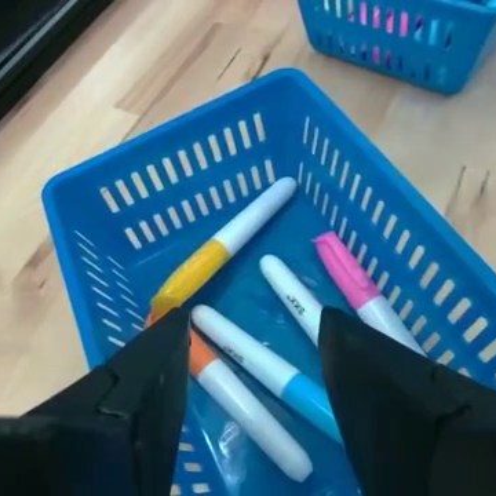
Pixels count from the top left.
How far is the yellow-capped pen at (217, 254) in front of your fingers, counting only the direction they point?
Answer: Around 8.0 cm
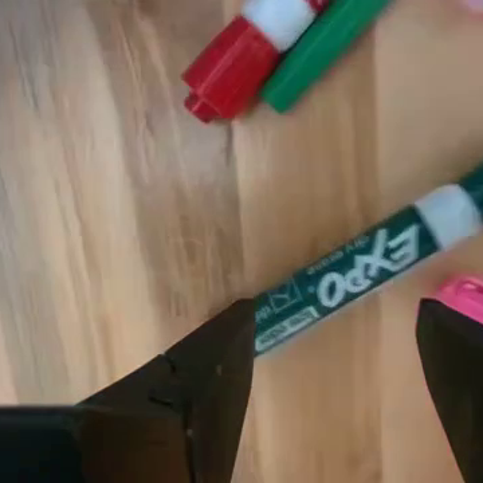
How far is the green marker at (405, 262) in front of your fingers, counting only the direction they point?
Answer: Around 1.6 cm
